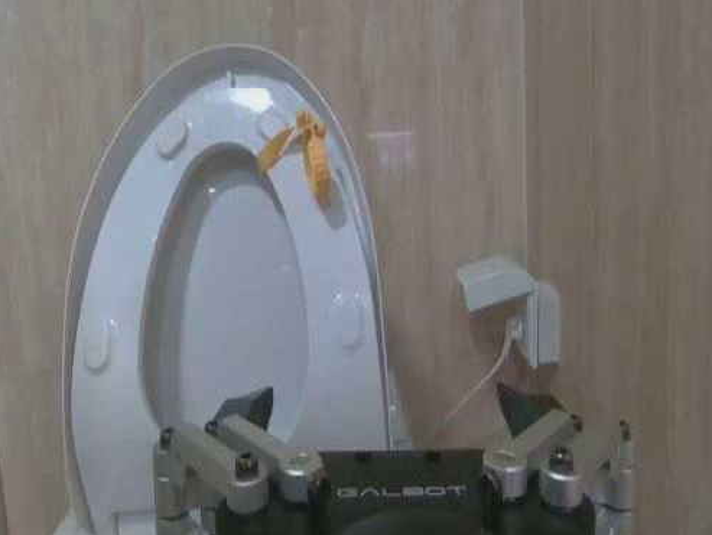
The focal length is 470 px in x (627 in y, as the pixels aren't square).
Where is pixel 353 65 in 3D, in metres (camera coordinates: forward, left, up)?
(0.872, 0.005, 0.283)

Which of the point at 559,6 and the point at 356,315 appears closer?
the point at 356,315

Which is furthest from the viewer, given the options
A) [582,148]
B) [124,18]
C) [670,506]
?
[124,18]

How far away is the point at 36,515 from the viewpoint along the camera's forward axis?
0.917 m

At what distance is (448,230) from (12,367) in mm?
853

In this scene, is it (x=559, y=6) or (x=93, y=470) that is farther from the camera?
(x=559, y=6)

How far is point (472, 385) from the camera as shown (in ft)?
3.016

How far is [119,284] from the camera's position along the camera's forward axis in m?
0.567

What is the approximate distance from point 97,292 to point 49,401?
18.39 inches

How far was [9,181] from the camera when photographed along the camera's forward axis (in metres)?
0.880

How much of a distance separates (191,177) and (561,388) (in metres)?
0.627

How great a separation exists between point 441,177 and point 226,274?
1.489 ft

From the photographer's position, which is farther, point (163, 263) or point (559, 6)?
point (559, 6)

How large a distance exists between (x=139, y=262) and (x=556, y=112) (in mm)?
639

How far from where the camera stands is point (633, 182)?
1.788 ft

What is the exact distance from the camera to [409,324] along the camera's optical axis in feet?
3.002

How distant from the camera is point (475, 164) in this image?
0.894 metres

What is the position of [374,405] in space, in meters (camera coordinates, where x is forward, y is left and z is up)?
(0.533, -0.021, -0.117)

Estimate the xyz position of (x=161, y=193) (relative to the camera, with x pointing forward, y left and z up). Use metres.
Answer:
(0.586, 0.242, 0.070)

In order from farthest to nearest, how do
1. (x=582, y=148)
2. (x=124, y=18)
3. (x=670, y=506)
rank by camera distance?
(x=124, y=18)
(x=582, y=148)
(x=670, y=506)

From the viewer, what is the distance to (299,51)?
86.6 centimetres

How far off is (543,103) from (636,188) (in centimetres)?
29.0

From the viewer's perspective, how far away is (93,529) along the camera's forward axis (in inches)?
23.20
